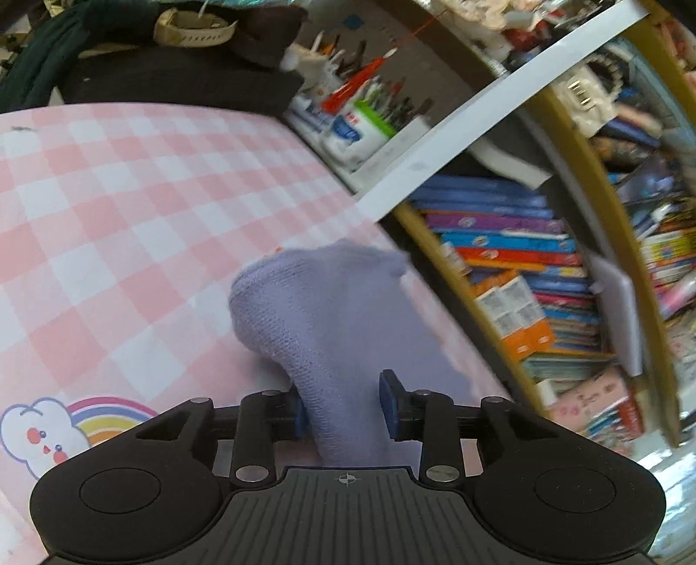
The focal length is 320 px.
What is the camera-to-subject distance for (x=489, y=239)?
49.2cm

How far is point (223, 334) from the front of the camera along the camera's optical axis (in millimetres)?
156

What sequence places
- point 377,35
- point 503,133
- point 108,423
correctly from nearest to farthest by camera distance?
point 108,423, point 503,133, point 377,35

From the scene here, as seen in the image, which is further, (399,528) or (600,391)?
(600,391)

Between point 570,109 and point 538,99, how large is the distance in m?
0.056

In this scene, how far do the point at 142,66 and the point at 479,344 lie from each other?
0.600 meters

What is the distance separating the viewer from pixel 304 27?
49.7 cm

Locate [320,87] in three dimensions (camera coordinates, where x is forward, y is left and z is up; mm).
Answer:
(510, 51, 395)

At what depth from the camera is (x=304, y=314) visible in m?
0.114

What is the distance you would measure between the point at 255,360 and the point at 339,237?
7.74 inches

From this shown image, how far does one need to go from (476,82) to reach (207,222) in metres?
0.568

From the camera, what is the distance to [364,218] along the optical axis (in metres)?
0.423

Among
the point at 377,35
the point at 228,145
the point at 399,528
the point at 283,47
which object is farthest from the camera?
the point at 377,35

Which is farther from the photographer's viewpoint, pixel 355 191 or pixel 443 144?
pixel 355 191

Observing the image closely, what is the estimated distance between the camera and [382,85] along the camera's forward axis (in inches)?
19.48

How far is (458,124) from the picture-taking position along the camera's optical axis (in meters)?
0.360

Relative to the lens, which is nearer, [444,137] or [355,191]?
[444,137]

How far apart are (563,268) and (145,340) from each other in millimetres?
587

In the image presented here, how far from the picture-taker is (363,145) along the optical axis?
1.525ft

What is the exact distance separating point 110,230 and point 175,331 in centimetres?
6.4

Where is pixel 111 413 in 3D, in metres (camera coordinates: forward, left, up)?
(0.091, 0.087, -0.042)

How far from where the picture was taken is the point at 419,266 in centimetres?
51.7

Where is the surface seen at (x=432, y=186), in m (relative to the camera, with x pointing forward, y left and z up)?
(0.487, -0.134, 0.182)
